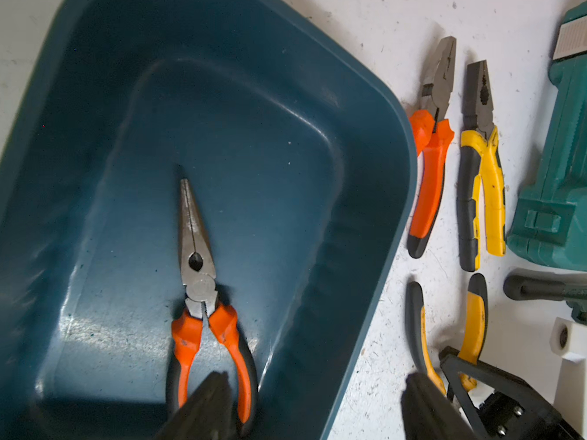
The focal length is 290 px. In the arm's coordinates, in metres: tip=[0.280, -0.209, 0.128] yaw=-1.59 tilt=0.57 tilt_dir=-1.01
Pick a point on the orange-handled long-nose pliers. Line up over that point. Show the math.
Orange-handled long-nose pliers: pixel (197, 273)
Going straight down, the gripper lands at: (237, 275)
Offset right in the picture ≈ -0.025 m
Offset up in the picture ≈ 0.009 m
Picture right, in the arm's axes = (cos(yaw), sin(yaw)) = (cos(-1.59), sin(-1.59)) = (-0.019, -1.000)
Picture up, in the arm's axes = (-sin(yaw), cos(yaw)) = (1.000, -0.019)
Move = offset right × picture right + offset up × picture up = -0.025 × (-0.019, -1.000) + 0.009 × (1.000, -0.019) = (0.009, 0.025) m
New position = tip + move = (0.280, -0.209) + (0.009, 0.025) = (0.289, -0.184) m
Distance to move = √(0.009² + 0.025²) = 0.027 m
Lined up before the move (within 0.02 m)? 0.027 ≥ 0.02, so no
